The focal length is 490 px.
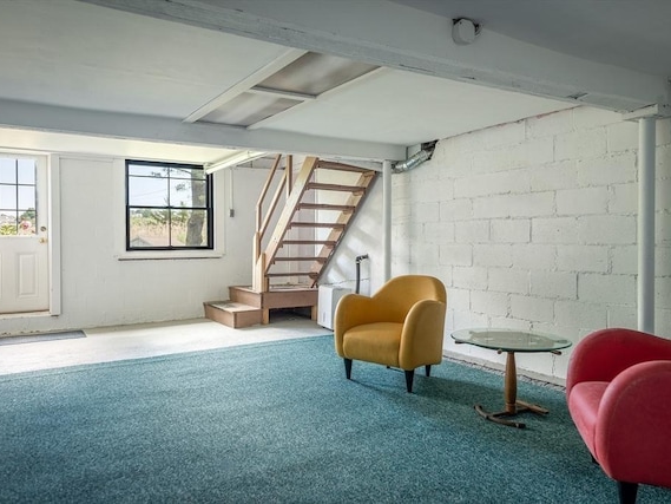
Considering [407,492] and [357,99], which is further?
[357,99]

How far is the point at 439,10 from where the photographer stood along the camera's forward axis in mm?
2115

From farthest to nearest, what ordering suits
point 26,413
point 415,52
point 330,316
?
point 330,316 → point 26,413 → point 415,52

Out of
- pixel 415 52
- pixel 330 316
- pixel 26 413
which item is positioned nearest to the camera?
pixel 415 52

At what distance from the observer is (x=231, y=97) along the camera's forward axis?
10.9 ft

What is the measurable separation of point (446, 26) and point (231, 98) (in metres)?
1.69

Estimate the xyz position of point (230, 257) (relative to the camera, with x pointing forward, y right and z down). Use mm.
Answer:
(7295, -1543, 86)

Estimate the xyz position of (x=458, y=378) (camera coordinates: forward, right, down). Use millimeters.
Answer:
(3905, 973, 1000)

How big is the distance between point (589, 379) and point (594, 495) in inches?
20.6

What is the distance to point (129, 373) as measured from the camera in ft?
13.5

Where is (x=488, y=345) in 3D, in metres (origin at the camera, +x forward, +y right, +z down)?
(2.91, 0.91, 0.55)

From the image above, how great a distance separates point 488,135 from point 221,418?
3.17 meters

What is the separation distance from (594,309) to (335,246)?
11.7 ft

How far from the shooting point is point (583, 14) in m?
2.13

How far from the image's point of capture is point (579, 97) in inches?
112

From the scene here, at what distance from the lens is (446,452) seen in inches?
100

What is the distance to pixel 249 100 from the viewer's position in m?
3.56

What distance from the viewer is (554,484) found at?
221 centimetres

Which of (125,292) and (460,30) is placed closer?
(460,30)

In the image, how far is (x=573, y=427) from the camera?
113 inches

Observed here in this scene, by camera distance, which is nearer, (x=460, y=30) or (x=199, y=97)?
(x=460, y=30)

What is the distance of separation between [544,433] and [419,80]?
86.8 inches

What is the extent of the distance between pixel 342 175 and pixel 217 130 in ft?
8.26
